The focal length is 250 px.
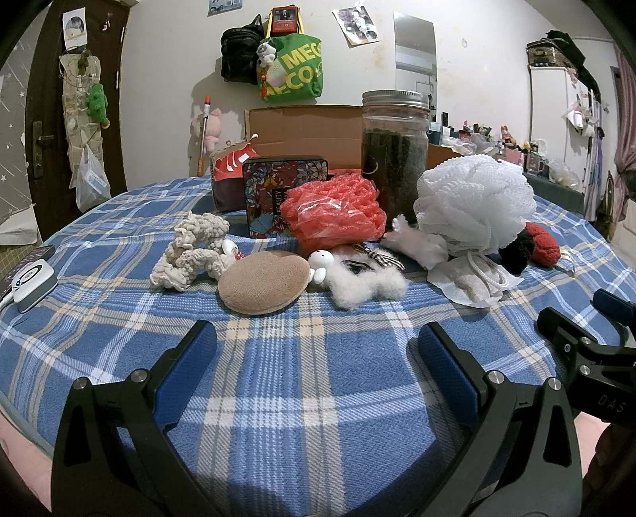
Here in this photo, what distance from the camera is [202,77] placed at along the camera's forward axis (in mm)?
1002

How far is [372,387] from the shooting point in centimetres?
8.5

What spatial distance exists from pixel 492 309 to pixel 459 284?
28mm

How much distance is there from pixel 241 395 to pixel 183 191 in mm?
373

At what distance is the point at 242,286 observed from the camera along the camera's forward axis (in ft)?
0.422

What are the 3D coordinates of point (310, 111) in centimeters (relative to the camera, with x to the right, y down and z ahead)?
(-1.1, -28.4, 43.1)

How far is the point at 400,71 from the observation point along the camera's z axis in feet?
3.557

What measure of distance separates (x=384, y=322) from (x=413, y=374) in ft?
0.112

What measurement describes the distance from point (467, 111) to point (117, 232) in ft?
6.025

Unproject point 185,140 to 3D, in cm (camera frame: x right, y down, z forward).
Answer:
(-75.6, -65.5, 117.1)

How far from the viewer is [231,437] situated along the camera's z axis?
64mm

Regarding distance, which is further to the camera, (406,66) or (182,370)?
(406,66)

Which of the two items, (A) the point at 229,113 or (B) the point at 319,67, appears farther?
(A) the point at 229,113

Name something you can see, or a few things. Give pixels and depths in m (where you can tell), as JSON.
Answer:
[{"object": "tall dark-filled jar", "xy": [396, 155], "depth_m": 0.169}, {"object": "white mesh bath pouf", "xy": [475, 201]}, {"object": "beige knitted scrunchie", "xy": [191, 251], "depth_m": 0.140}, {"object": "blue plaid tablecloth", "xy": [302, 382], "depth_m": 0.088}, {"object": "white fluffy toy", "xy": [366, 280], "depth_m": 0.136}, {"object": "red foam netting", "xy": [334, 215], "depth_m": 0.141}]

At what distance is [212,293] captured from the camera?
0.137 metres

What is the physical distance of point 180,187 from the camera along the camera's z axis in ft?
1.312

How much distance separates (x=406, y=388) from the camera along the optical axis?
0.273 feet

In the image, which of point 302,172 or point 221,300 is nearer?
point 221,300
